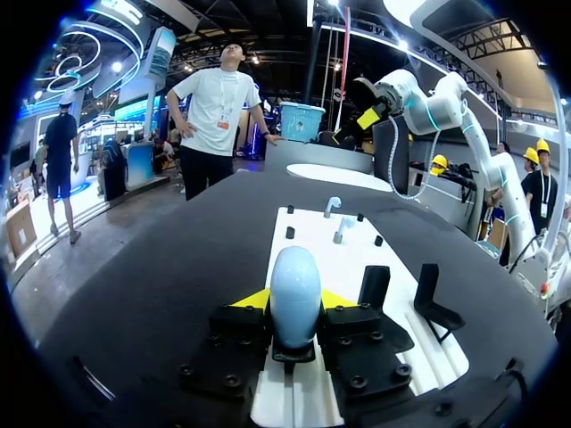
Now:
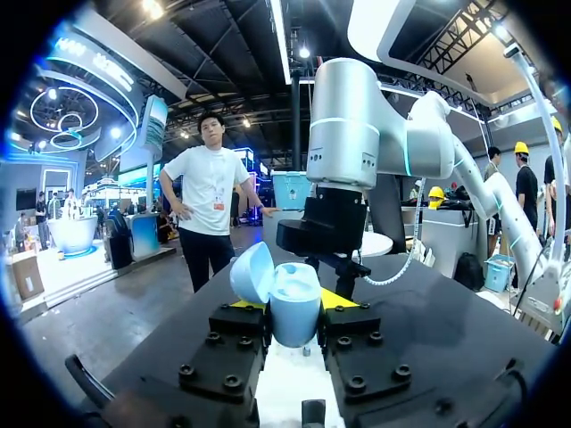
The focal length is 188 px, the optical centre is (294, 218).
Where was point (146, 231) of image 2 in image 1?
[142, 160]
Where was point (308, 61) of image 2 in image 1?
[334, 9]
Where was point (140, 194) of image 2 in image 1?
[136, 128]
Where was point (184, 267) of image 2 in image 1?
[177, 194]
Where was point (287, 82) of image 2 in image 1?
[309, 24]
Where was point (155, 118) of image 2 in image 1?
[162, 48]
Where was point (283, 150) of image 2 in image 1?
[290, 91]
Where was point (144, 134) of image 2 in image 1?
[148, 63]
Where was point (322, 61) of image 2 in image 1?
[350, 12]
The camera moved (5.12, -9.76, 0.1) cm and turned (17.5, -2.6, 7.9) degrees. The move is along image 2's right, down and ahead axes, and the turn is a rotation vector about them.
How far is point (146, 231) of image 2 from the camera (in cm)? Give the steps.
In image 1: (142, 160)
Lens distortion: too large to triangulate
Depth ≈ 236.6 cm
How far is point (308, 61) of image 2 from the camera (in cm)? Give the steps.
In image 1: (334, 9)
Lens distortion: too large to triangulate
Depth ≈ 228.6 cm
